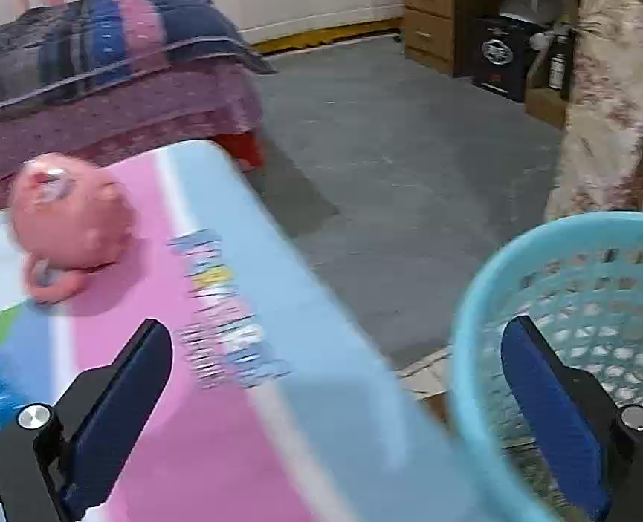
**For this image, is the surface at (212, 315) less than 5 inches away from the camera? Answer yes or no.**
no

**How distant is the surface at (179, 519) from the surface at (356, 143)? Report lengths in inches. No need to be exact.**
55 inches

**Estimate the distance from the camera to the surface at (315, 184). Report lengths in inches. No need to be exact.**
51 inches

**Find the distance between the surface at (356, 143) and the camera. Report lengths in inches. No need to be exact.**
58 inches

